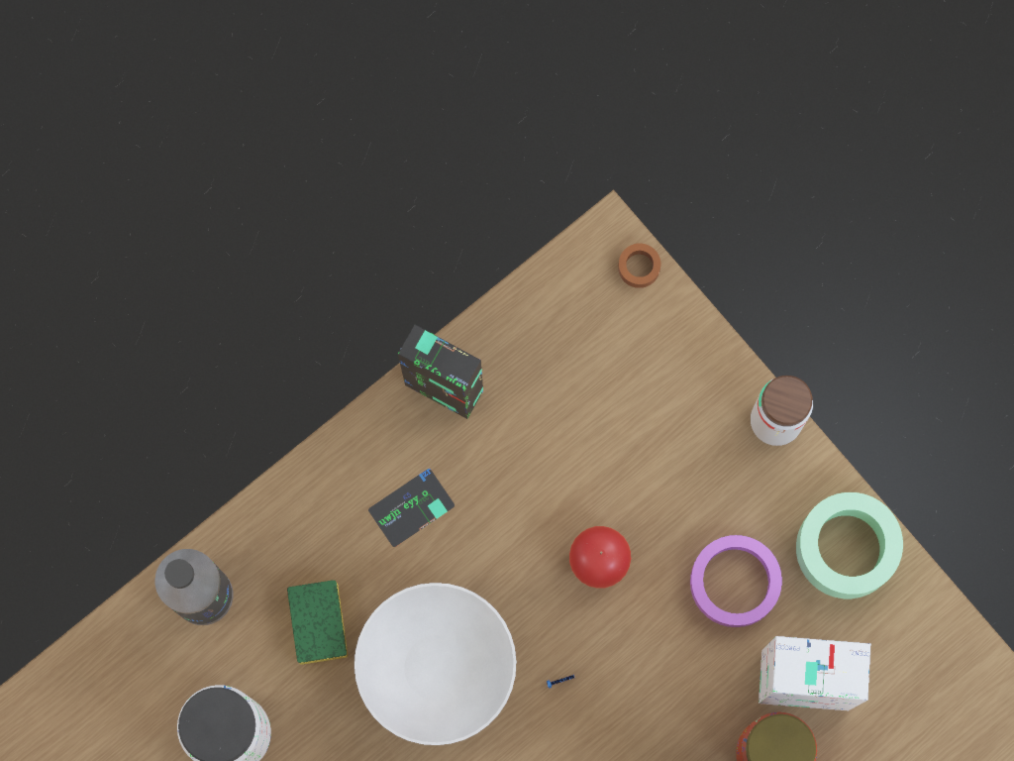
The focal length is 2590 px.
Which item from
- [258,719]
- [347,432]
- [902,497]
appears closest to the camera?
[258,719]

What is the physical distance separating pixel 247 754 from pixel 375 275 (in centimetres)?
133.4

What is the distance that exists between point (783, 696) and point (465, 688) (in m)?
0.370

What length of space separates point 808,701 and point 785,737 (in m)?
0.051

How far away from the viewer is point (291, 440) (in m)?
3.947

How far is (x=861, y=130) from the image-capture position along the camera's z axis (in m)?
4.036

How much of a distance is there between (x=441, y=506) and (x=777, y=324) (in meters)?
1.141

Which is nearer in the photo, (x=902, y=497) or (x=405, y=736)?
(x=405, y=736)

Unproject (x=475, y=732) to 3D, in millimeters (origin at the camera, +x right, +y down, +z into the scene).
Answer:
(-34, 389, 2864)

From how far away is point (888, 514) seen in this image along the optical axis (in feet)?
9.582

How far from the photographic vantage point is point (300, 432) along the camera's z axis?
12.958 ft

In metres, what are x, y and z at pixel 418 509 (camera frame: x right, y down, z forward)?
(-0.102, 0.148, 2.972)

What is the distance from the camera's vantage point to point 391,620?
2.921 meters

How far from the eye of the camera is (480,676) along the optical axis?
9.608 feet

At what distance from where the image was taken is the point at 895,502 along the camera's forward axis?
3923 mm

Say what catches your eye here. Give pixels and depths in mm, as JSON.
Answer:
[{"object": "bottle", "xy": [194, 587], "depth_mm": 2774}]

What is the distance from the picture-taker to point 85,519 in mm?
3926

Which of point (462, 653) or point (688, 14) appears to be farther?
point (688, 14)
